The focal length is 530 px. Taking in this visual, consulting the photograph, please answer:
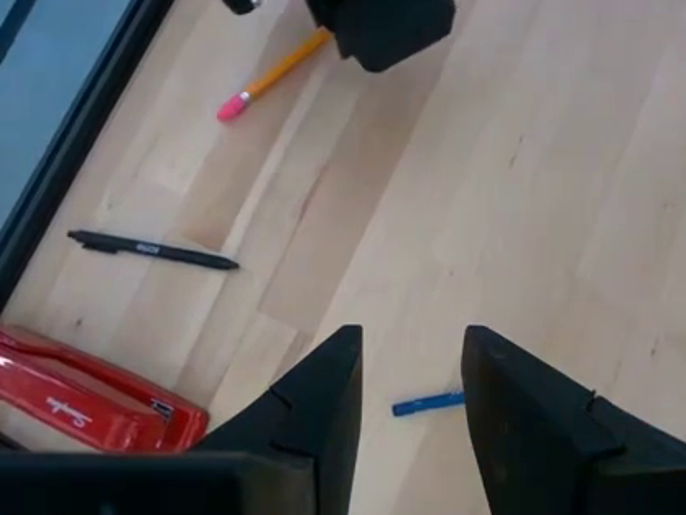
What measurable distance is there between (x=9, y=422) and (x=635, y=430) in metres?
0.463

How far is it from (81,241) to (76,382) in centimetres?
12.5

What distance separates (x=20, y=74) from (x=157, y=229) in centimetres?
141.9

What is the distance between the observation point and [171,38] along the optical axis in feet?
1.491

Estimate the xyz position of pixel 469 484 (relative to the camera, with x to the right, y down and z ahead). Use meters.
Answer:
(0.080, 0.143, 0.330)

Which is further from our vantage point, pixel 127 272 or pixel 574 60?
pixel 127 272

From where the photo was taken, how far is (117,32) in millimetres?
444

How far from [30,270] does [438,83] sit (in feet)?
1.158

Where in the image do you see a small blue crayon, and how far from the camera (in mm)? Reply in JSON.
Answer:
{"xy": [430, 403], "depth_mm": 341}

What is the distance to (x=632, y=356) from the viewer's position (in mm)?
325

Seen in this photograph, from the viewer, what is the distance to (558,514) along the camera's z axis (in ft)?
0.208

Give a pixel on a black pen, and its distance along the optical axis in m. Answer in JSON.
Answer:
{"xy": [153, 252], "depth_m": 0.409}

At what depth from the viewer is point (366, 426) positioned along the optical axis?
1.155 ft

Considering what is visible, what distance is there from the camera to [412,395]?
350 millimetres

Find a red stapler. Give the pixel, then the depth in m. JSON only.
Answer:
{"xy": [66, 392], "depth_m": 0.340}

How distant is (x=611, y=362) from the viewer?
32.7cm

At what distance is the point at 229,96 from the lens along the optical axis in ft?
1.411

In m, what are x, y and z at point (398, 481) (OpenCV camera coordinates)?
(0.036, 0.144, 0.340)

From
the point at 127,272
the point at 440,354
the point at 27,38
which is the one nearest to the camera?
the point at 440,354

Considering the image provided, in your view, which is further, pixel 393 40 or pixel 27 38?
pixel 27 38
